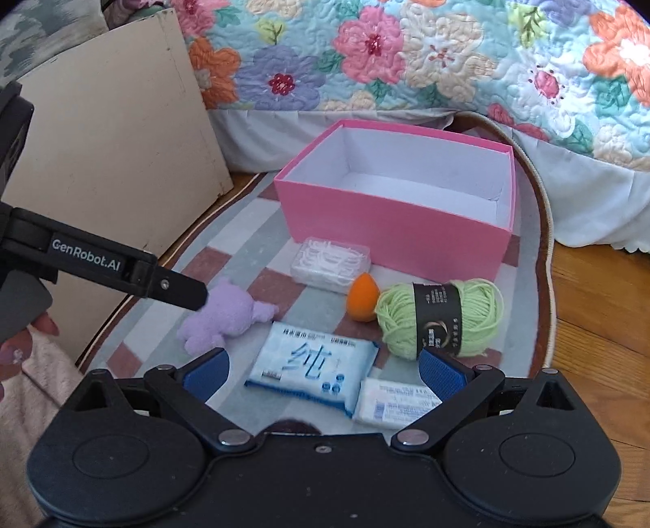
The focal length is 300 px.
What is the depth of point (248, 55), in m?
0.41
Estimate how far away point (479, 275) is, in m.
0.31
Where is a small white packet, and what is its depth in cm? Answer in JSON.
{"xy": [396, 404], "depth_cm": 25.1}
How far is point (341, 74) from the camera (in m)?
0.46
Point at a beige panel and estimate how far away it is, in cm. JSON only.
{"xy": [118, 163], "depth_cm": 34.2}
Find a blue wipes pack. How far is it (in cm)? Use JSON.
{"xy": [311, 366], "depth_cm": 29.0}
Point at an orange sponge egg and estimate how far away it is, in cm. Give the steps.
Pixel: (362, 297)
Edges: (358, 321), (367, 273)
Span in the image = √((367 - 358)² + (321 - 273)²) = 49 px
Actual span ≈ 5.3 cm
Depth = focal length · actual span / span in the image = 300 · 5.3 / 49 = 32.4 cm
